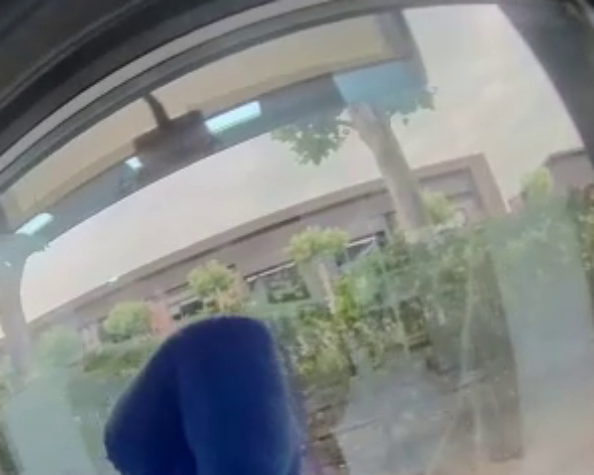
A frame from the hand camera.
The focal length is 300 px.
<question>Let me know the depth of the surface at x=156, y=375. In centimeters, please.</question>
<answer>8.9cm</answer>
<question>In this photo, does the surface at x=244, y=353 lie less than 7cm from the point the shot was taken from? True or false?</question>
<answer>false</answer>
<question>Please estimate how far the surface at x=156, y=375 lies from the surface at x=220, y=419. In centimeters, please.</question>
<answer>2.9cm</answer>
